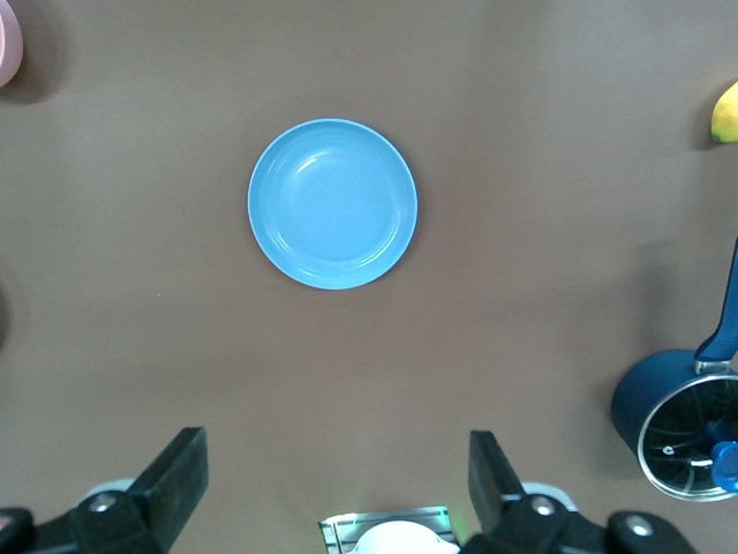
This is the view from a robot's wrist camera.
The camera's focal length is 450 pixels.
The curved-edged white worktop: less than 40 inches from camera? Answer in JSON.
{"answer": null}
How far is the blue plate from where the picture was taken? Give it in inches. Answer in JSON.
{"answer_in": 21.3}
